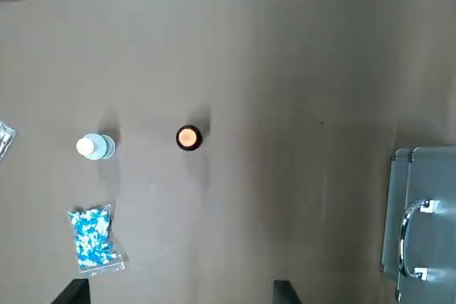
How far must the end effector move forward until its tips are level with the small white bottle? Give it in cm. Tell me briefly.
Close to 37.5 centimeters.
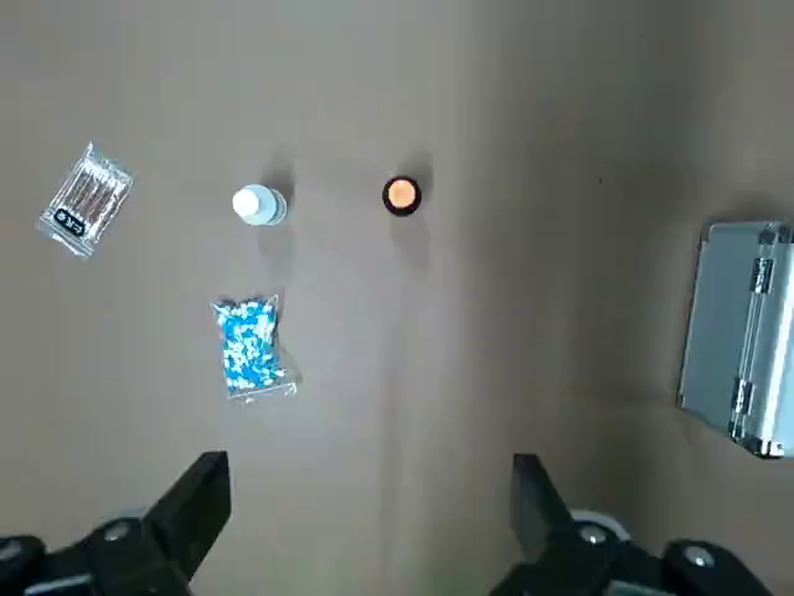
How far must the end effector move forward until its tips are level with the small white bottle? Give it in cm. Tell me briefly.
Close to 39.2 centimeters.
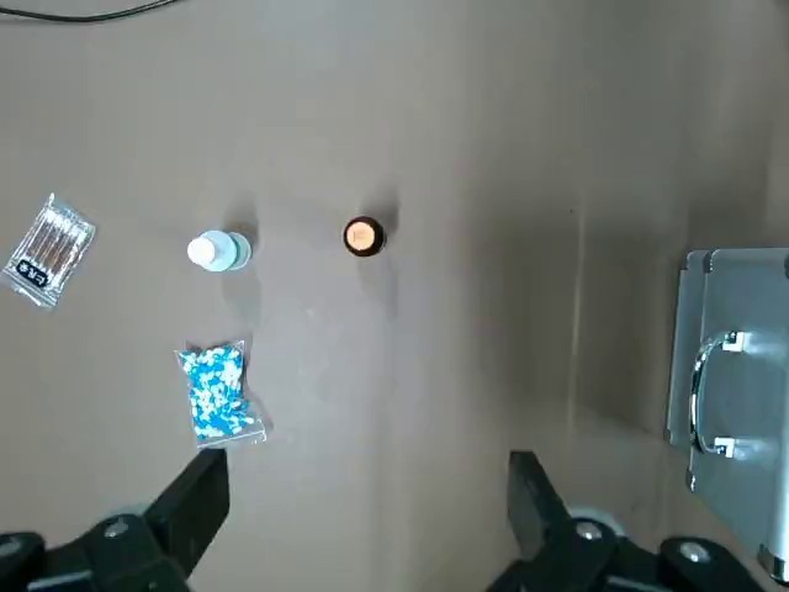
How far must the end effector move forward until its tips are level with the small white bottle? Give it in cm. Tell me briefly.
Close to 36.8 centimeters.
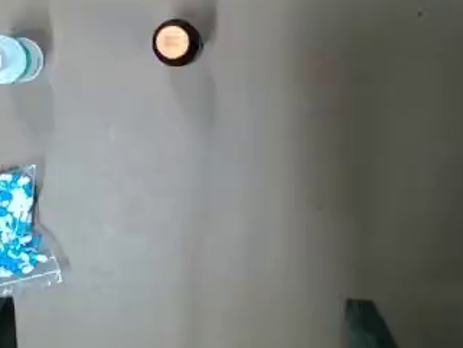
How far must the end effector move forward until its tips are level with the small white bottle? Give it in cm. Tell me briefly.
Close to 36.6 centimeters.
